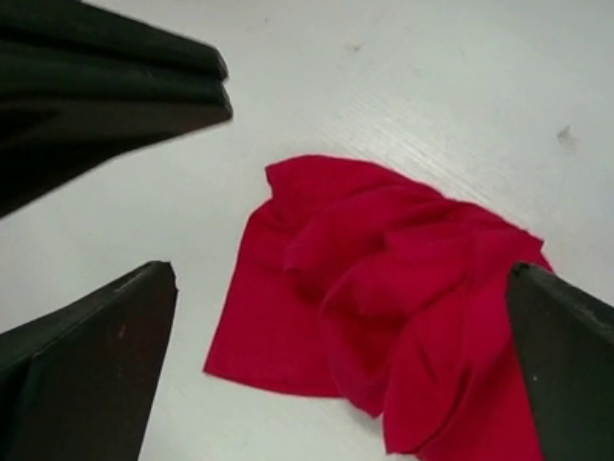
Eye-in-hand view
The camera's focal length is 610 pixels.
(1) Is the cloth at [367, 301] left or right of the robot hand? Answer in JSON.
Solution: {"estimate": "right"}
